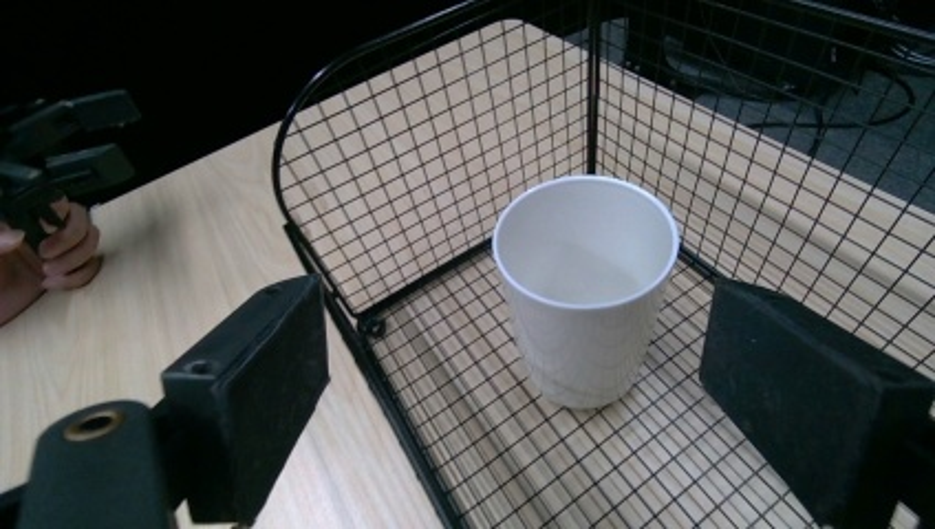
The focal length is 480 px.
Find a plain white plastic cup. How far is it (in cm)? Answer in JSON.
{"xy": [585, 232], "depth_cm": 23.8}
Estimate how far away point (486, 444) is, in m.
0.26
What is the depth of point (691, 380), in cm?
25.8
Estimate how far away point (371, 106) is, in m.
0.50
